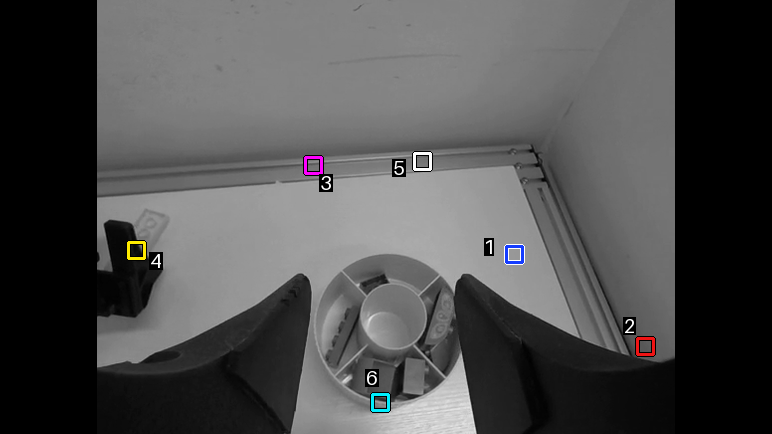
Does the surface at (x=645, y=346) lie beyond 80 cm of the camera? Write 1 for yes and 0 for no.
0
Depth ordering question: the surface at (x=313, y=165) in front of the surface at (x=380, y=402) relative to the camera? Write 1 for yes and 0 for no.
0
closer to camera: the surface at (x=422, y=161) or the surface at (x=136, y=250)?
surface at (x=136, y=250)
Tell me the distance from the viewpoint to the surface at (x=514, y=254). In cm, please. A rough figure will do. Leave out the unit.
53
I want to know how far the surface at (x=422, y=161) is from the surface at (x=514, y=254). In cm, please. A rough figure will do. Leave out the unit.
20
